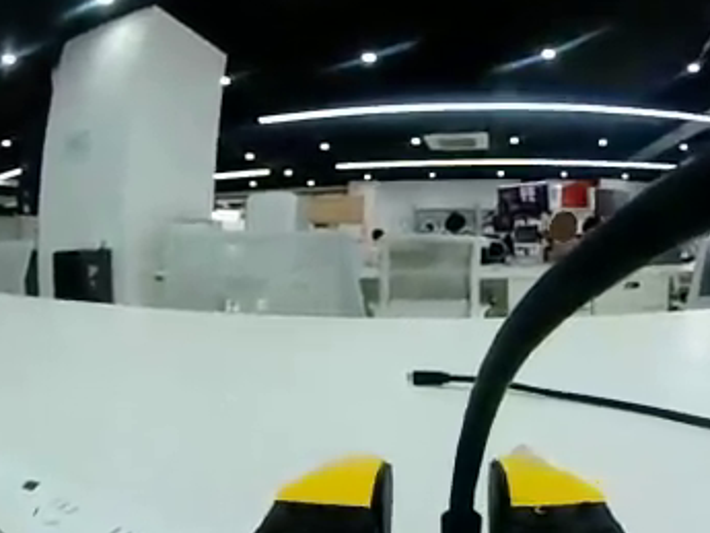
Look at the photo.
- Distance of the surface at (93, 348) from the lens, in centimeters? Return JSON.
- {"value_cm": 47.1}
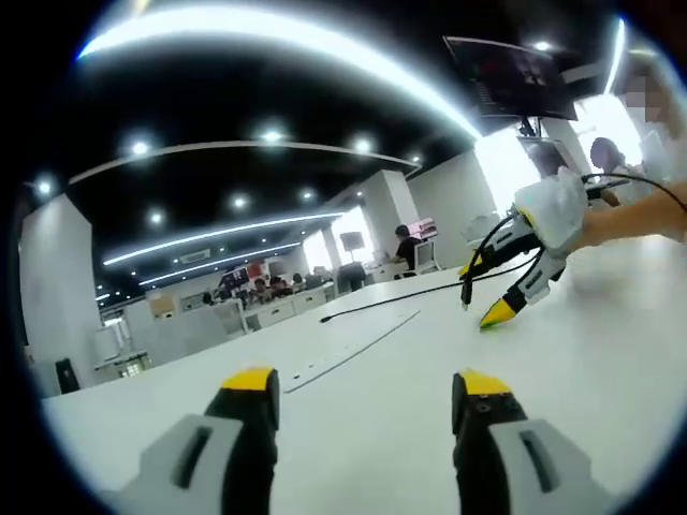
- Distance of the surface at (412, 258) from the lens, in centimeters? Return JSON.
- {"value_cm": 330.3}
